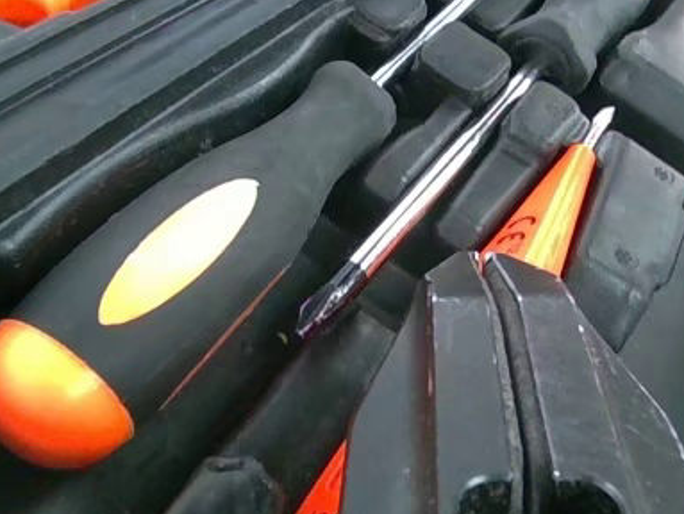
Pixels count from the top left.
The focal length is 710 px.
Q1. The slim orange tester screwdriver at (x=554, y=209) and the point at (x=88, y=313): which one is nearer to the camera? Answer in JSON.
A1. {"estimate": "point at (x=88, y=313)"}

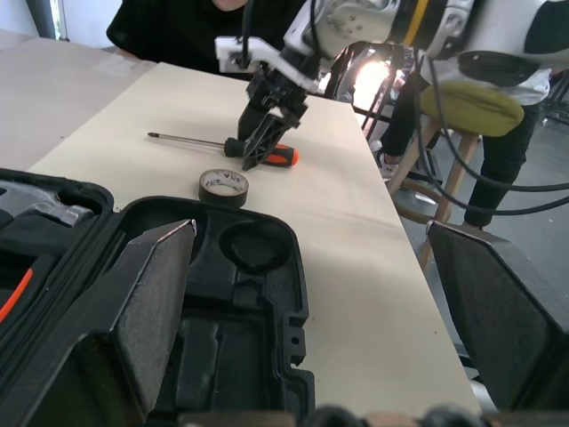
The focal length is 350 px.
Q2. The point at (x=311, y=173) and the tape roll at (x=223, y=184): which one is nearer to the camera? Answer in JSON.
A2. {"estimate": "tape roll at (x=223, y=184)"}

